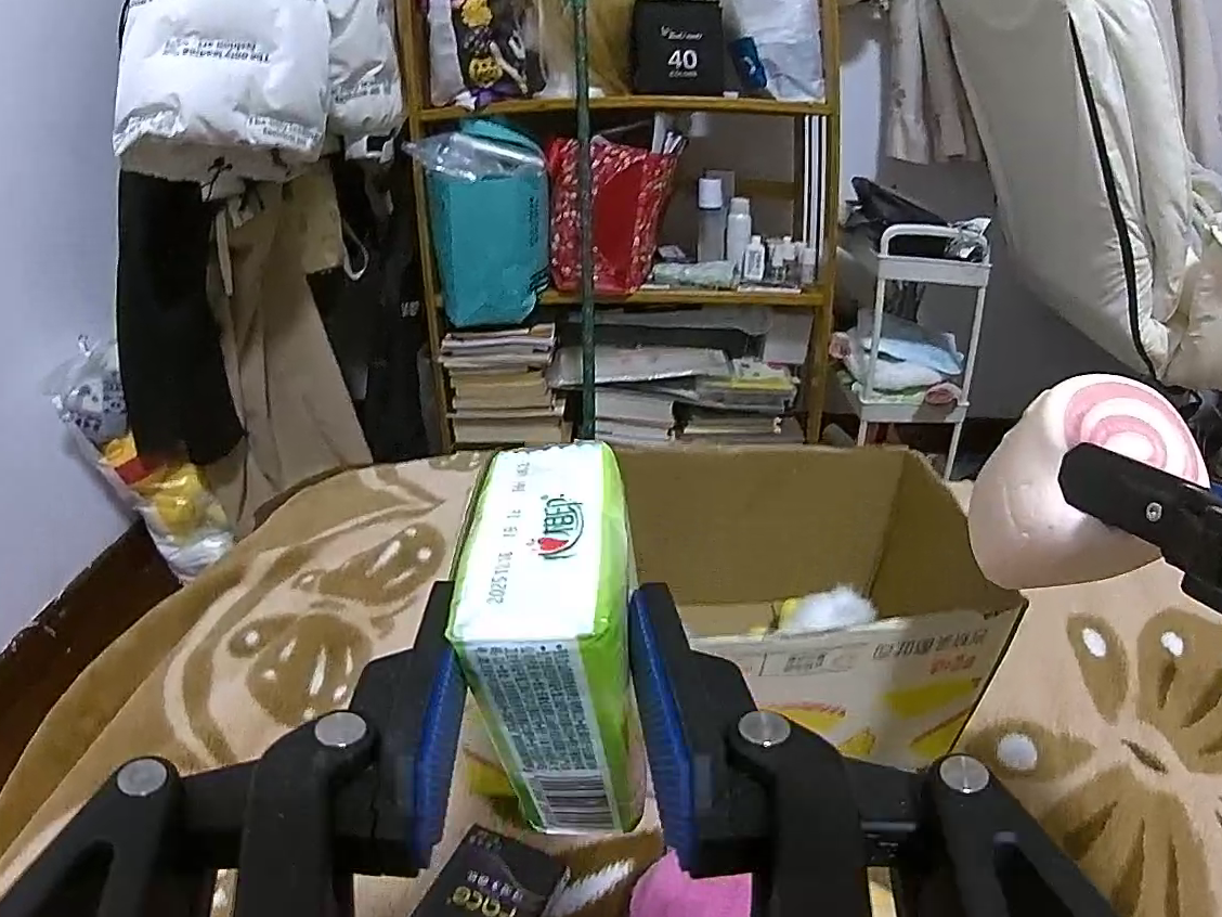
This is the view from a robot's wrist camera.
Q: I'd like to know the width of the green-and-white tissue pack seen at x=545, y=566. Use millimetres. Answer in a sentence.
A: Edge to edge, the green-and-white tissue pack seen at x=545, y=566 spans 27 mm.
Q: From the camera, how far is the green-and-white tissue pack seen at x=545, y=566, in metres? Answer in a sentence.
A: The camera is separated from the green-and-white tissue pack seen at x=545, y=566 by 0.108 m.
